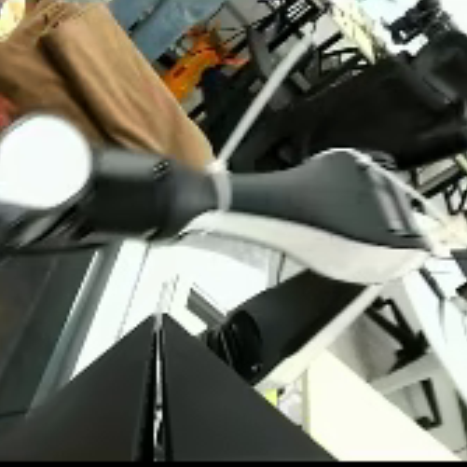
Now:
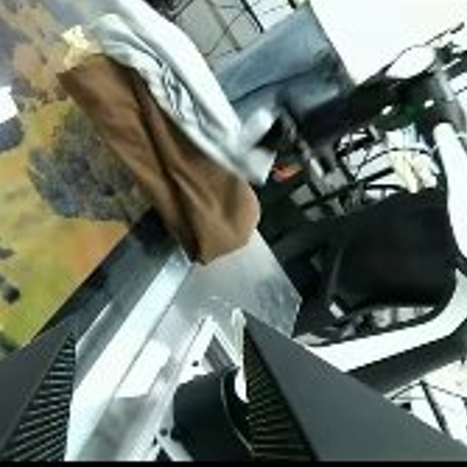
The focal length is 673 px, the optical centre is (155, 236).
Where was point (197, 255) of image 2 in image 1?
hidden
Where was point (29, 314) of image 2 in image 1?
hidden
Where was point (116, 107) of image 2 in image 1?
[38, 89]
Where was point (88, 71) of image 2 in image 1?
out of view
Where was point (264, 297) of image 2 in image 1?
hidden
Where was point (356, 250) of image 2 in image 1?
[321, 135]
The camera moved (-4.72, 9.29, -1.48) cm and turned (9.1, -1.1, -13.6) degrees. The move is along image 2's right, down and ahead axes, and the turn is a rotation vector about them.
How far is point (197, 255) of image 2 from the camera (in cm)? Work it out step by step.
Match in image 1: hidden, so can't triangulate
Estimated depth ≈ 97.4 cm
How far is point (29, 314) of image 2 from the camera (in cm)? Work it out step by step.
Match in image 1: hidden, so can't triangulate
Estimated depth ≈ 69.5 cm
